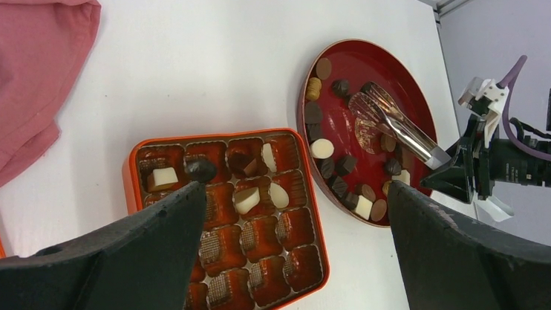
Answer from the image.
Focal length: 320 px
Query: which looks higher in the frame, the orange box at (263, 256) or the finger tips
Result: the finger tips
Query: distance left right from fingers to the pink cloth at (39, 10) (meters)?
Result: left: 0.214
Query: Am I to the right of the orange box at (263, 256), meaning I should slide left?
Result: yes
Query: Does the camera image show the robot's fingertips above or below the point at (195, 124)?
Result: below
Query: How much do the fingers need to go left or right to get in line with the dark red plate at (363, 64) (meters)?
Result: right: 0.114
